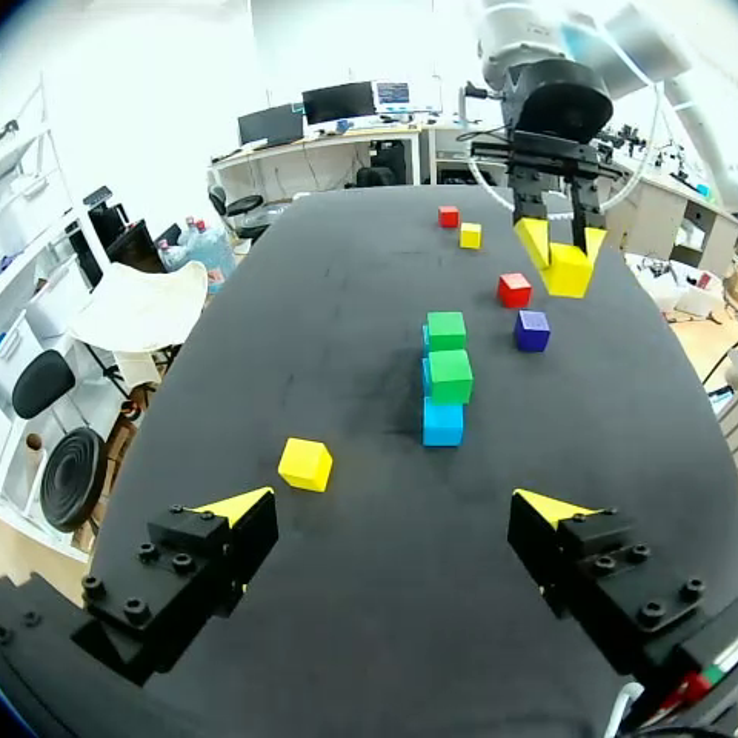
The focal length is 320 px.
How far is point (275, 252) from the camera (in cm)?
51.9
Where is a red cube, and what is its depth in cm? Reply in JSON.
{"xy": [515, 288], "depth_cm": 35.1}
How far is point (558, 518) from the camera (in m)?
0.073
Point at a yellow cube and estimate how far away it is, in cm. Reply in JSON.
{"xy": [306, 460], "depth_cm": 23.2}
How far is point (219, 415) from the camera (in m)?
0.299
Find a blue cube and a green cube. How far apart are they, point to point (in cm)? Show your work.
Blue cube: at (443, 418), depth ≈ 24.6 cm
Green cube: at (449, 368), depth ≈ 24.1 cm
Offset in the image plane ≈ 3.9 cm
Depth offset = 24.6 − 24.1 = 0.5 cm
Straight-line distance = √(offset in the image plane² + depth offset²) = √(3.9² + 0.5²) = 3.9 cm
